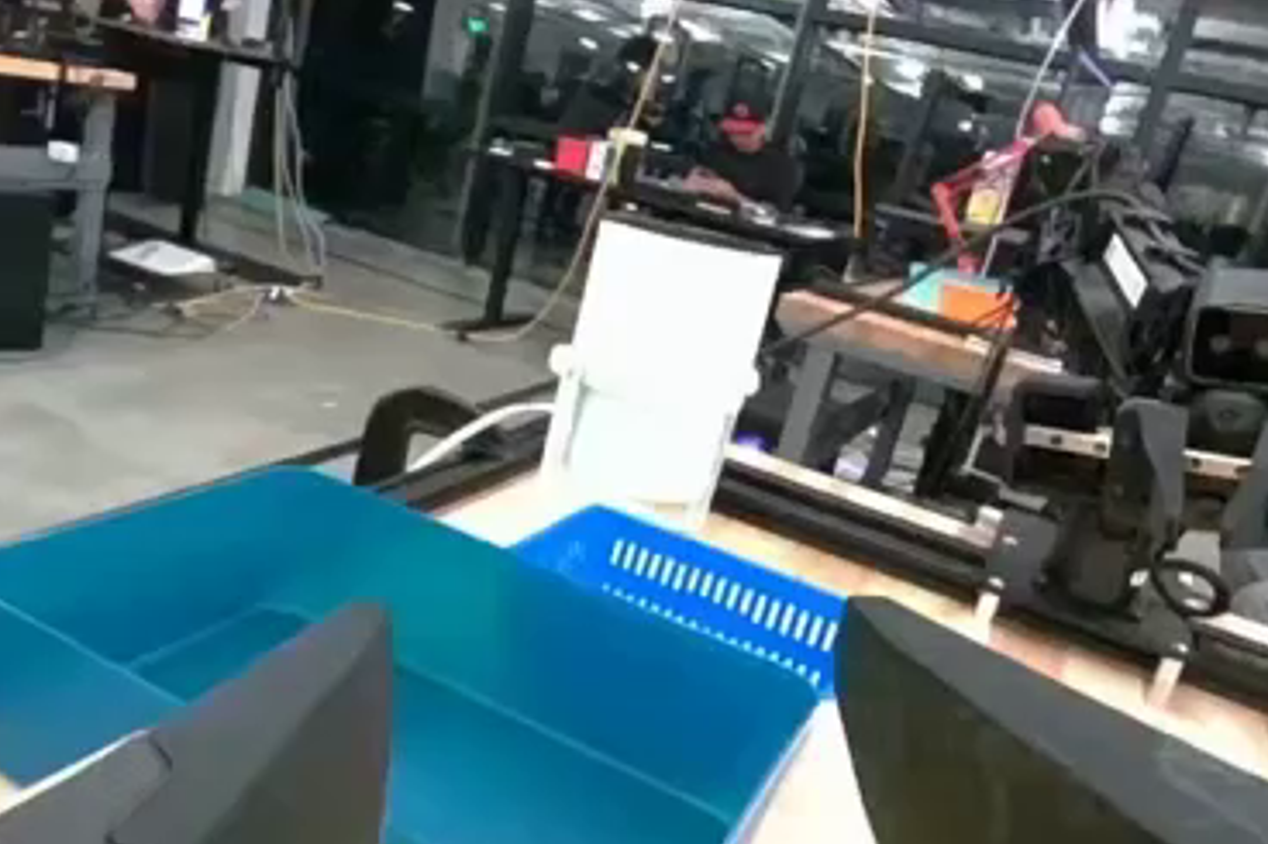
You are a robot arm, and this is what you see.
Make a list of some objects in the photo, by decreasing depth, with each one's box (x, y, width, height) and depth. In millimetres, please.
black desk: [100, 21, 193, 258]; 3547 mm
wooden workbench: [775, 289, 286, 100]; 1964 mm
blue plastic basket: [517, 506, 327, 186]; 561 mm

